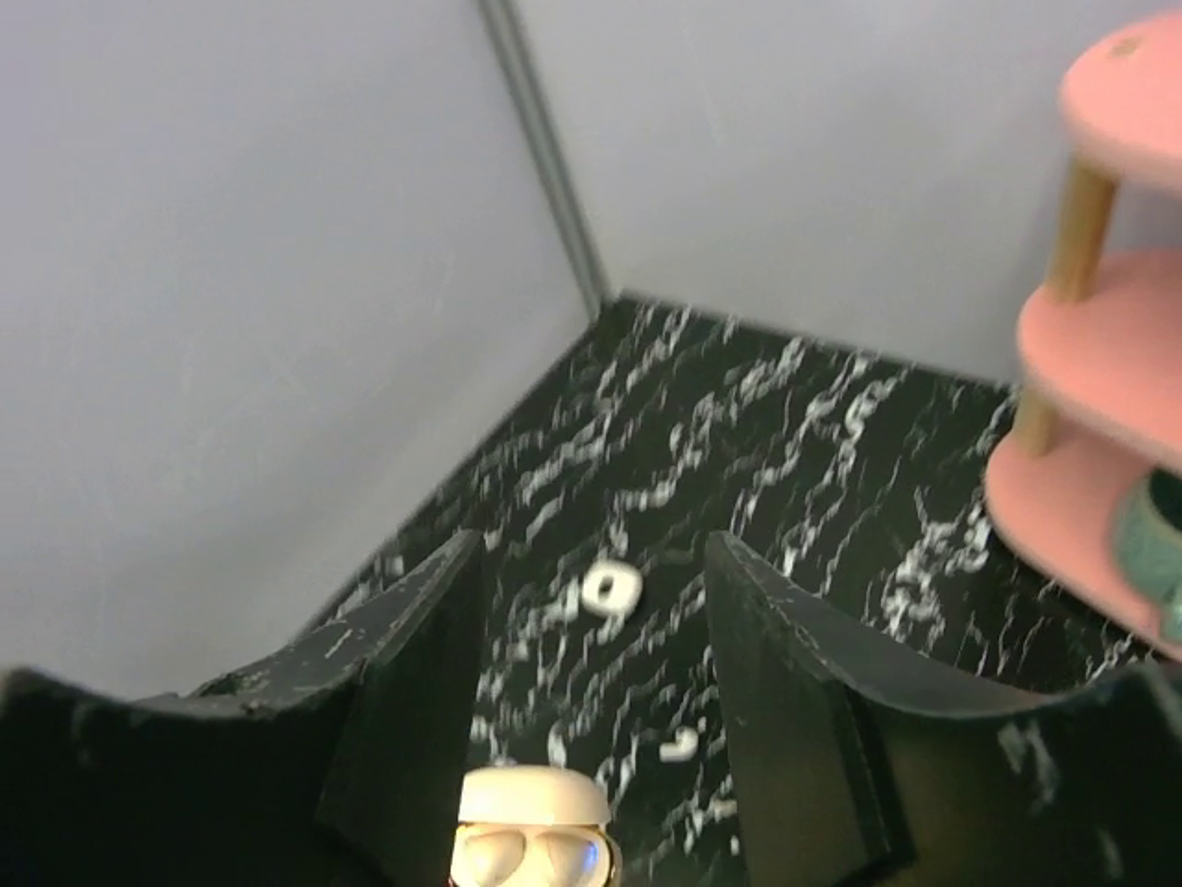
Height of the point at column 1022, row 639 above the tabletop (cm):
0.0
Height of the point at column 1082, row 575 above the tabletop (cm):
2.8
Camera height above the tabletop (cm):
57.5
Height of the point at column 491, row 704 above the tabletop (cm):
0.0
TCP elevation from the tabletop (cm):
45.6
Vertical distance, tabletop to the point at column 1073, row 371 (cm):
19.4
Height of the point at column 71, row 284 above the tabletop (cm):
37.7
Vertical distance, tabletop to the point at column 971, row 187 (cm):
21.2
